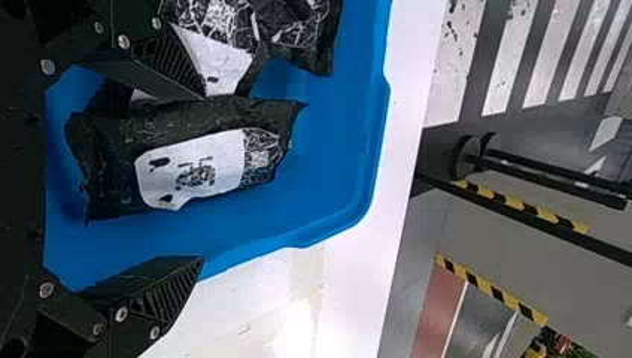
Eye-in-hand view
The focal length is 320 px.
1. Need depth of the surface at column 289, row 155 from the camera. In cm, please.
I'd say 29.8 cm.
2. Need depth of the surface at column 501, row 273 from the camera. In cm, please.
I'd say 219.3 cm.
3. Need depth of the surface at column 124, row 217 from the camera. In cm, please.
I'd say 21.2 cm.
4. Need depth of the surface at column 300, row 121 from the camera. In cm, please.
I'd say 28.8 cm.
5. Need depth of the surface at column 474, row 290 from the camera. In cm, please.
I'd say 370.1 cm.
